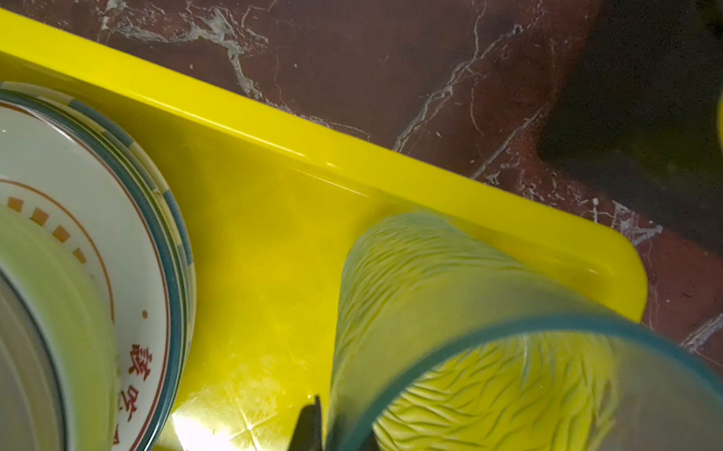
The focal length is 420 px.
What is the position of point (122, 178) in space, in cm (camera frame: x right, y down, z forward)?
(-10.5, -2.0, 17.5)

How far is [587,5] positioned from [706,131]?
0.528 ft

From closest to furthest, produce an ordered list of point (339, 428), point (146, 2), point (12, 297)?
point (339, 428)
point (12, 297)
point (146, 2)

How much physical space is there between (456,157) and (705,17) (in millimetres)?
129

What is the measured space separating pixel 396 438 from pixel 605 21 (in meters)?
0.210

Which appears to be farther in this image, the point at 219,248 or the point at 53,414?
the point at 219,248

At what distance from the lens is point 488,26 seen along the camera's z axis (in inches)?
8.93

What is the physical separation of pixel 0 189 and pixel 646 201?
0.304m

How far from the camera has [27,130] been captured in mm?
174

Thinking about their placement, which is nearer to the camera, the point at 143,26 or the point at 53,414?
the point at 53,414

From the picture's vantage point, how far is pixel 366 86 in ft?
0.737

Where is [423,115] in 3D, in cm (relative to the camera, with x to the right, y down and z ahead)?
(3.3, -5.7, 22.8)

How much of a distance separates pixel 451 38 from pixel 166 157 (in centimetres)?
16.5

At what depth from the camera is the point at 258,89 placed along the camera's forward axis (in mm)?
220

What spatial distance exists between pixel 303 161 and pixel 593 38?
0.181 metres

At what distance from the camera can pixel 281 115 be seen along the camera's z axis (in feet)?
0.413

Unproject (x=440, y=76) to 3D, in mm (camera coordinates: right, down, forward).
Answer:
(42, -77, 227)

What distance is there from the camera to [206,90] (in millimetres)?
123

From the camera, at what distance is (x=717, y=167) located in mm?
106

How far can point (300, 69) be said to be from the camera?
0.221 metres

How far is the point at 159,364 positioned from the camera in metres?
0.188

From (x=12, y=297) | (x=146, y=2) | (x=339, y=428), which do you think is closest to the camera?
(x=339, y=428)

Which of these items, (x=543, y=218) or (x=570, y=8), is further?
(x=570, y=8)
